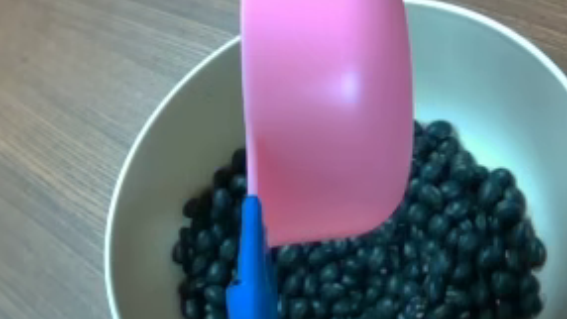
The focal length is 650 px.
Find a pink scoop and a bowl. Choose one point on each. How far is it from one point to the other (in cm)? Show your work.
Pink scoop: pixel (328, 80), depth ≈ 12.2 cm
Bowl: pixel (490, 86), depth ≈ 23.4 cm
Difference across the image ≈ 7.2 cm
Depth difference = 23.4 - 12.2 = 11.2 cm
Total distance = √(difference across the image² + depth difference²) = √(7.2² + 11.2²) = 13.3 cm
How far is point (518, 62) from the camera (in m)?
0.21
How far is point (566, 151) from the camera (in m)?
0.21
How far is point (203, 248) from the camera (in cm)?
26.0
